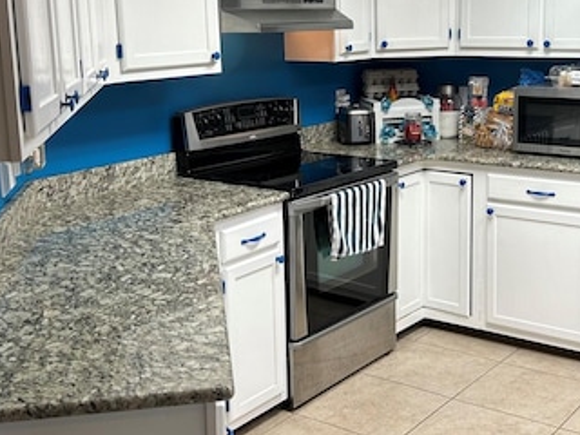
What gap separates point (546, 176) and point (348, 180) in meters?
0.94

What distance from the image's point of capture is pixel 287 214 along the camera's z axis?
10.8ft

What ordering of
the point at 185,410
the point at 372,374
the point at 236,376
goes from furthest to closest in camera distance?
1. the point at 372,374
2. the point at 236,376
3. the point at 185,410

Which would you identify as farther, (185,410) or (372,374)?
(372,374)

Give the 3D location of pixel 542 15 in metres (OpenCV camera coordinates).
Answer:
(1.23, -0.98, 3.94)

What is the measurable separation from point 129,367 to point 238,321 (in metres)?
1.33

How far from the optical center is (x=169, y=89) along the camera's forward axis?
361 cm

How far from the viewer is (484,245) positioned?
401cm

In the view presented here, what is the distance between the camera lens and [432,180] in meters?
4.08

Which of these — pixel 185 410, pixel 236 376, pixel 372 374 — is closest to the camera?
pixel 185 410

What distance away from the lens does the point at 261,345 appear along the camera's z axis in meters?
3.30

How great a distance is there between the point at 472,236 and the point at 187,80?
1.55 m

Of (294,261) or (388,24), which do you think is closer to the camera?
(294,261)

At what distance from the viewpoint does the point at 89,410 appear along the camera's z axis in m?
1.70

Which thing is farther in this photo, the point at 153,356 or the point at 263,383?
the point at 263,383

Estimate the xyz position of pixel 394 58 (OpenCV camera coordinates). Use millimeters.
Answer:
(591, -898, 4665)

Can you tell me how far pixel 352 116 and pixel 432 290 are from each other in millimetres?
984

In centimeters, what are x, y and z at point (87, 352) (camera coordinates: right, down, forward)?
(-45, 30, 193)

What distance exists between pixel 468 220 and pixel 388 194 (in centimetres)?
50

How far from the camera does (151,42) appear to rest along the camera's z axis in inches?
122

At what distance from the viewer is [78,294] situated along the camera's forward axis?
2319mm

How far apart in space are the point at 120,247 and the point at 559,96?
2.18 m

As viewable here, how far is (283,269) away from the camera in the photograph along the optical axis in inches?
132
